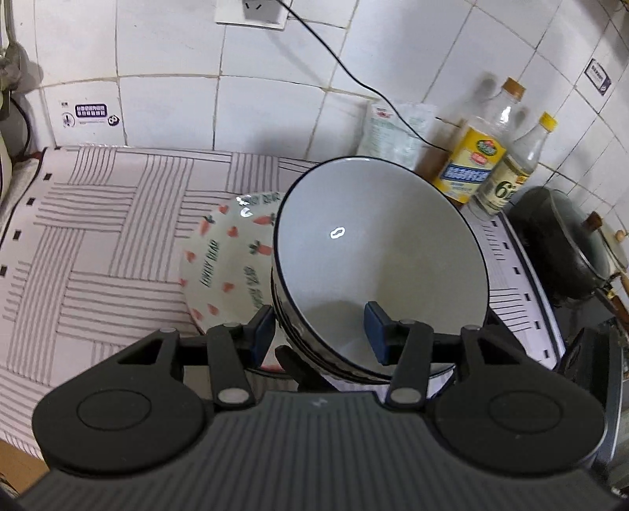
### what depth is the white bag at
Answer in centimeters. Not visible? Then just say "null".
39.5

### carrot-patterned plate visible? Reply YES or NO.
YES

